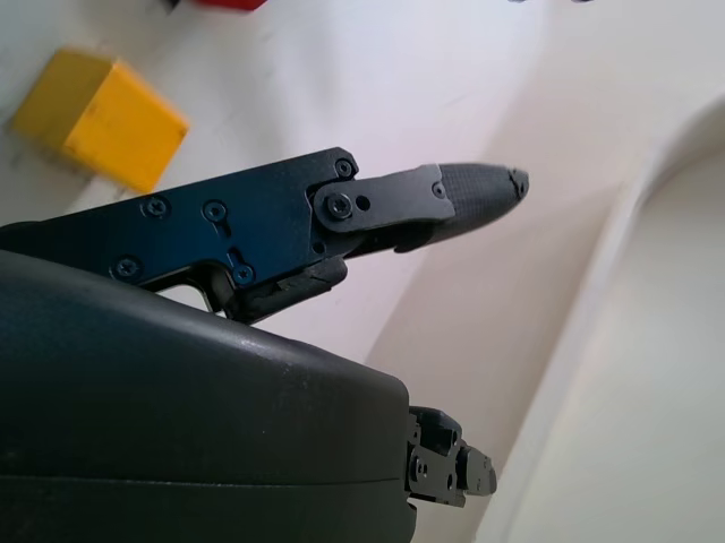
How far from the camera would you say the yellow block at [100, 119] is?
19.8 cm
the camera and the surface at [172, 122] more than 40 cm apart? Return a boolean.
False
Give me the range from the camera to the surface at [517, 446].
61.4 cm
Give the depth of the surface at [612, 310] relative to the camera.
75.6 cm
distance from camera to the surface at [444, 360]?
75.1 cm
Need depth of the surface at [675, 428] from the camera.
66.9 cm
